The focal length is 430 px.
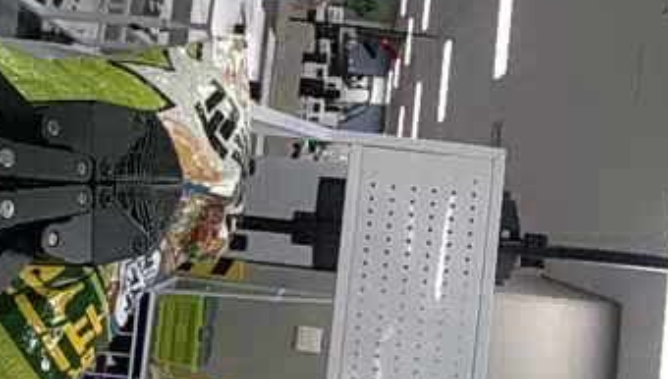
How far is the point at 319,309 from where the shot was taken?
2211 millimetres

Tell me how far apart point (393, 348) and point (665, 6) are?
2.646m

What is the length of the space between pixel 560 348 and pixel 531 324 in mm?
187

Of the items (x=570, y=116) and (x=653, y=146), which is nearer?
(x=653, y=146)

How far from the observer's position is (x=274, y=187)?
229.5 cm

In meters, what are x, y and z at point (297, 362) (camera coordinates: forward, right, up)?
(2.185, -0.187, -0.886)

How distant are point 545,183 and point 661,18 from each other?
4.087 ft

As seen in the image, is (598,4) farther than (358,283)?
Yes

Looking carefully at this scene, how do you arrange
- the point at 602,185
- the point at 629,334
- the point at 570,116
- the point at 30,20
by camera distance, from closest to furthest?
1. the point at 30,20
2. the point at 629,334
3. the point at 602,185
4. the point at 570,116

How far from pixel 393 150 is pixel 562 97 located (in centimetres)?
305.7

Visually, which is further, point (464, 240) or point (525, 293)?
point (525, 293)

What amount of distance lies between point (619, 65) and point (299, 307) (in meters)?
2.317

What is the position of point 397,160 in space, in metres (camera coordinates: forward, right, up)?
(0.526, 0.078, 0.036)

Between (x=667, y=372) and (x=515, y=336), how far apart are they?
62.1 cm

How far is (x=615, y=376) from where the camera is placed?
7.101 feet

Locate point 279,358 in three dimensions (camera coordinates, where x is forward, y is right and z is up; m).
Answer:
(2.187, -0.278, -0.867)

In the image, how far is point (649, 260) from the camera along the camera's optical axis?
1.413 m

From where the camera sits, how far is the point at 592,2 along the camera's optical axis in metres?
2.879

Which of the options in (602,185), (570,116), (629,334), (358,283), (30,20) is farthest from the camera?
(570,116)

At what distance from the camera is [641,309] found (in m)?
2.064

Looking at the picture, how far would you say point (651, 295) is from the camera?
6.618 feet

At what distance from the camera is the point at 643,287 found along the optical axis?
2.067 meters

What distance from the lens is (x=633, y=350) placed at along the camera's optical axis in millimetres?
2072
